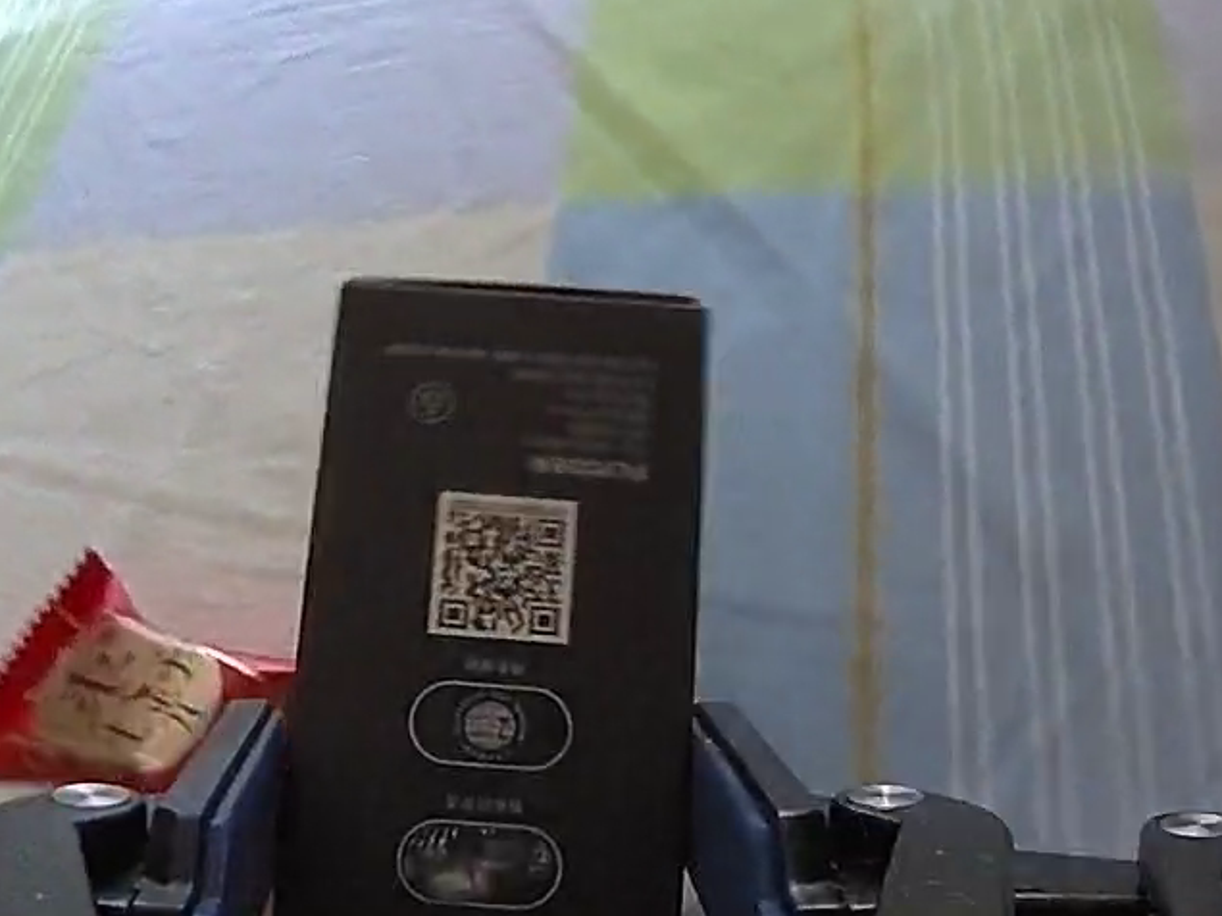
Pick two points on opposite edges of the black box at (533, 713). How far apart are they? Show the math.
Real size ≈ 3.5 cm
Endpoints: (292, 697), (688, 724)
Apparent size = √((688 - 292)² + (724 - 697)²) = 397 px
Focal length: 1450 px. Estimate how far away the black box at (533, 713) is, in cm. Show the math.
Depth = focal length × real size / apparent size = 1450 × 3.5 / 397 = 12.8 cm
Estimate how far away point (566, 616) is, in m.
0.130
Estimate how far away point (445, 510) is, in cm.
13.6
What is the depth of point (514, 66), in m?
0.368
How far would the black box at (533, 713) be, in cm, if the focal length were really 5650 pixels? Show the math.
Depth = focal length × real size / apparent size = 5650 × 3.5 / 397 = 49.8 cm
